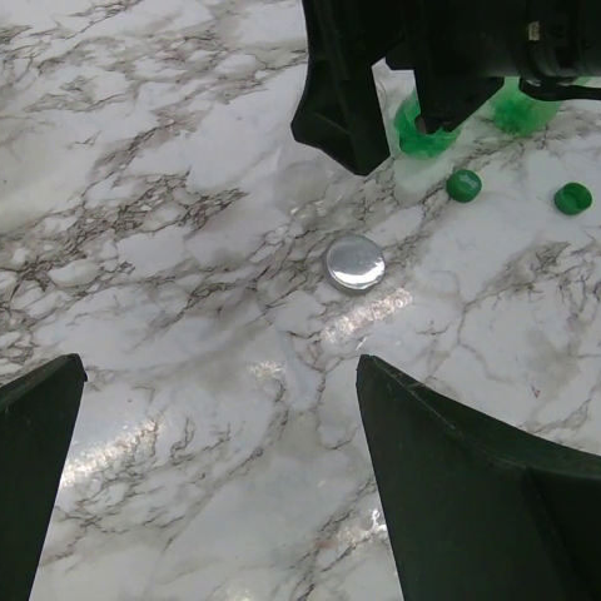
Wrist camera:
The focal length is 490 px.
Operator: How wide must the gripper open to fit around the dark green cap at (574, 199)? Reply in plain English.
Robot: About 3.2 centimetres.
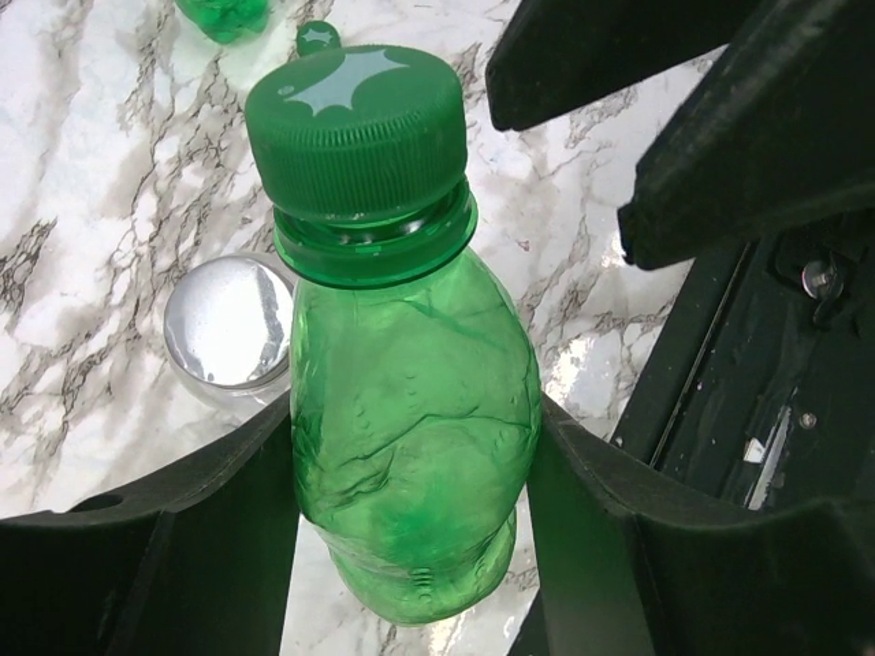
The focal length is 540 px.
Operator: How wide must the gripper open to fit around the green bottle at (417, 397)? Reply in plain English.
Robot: About 4.4 centimetres.
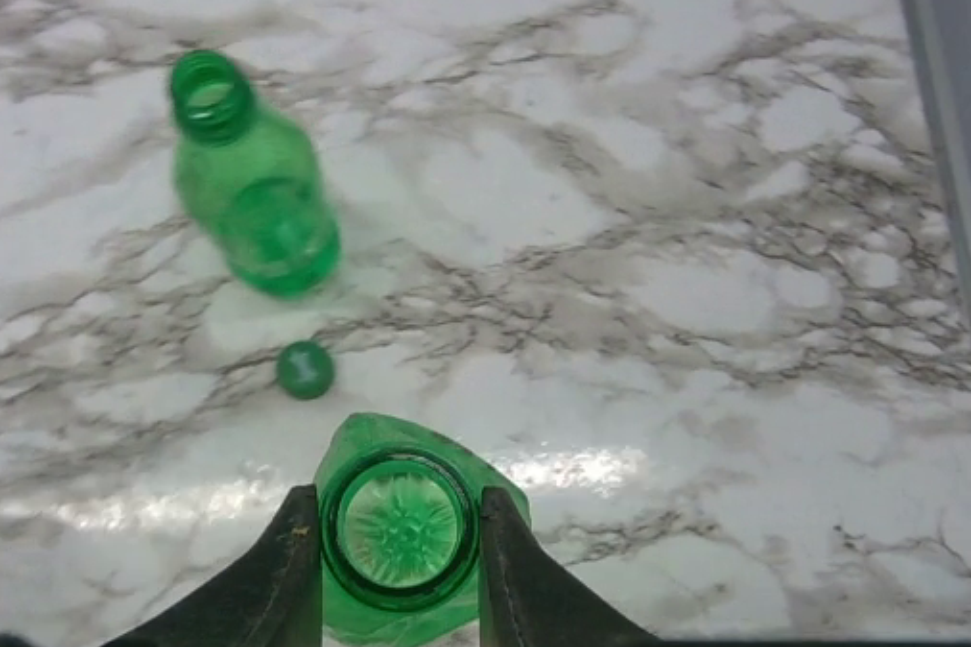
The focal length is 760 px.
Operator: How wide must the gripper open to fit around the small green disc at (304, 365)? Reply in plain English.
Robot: About 3.0 centimetres.
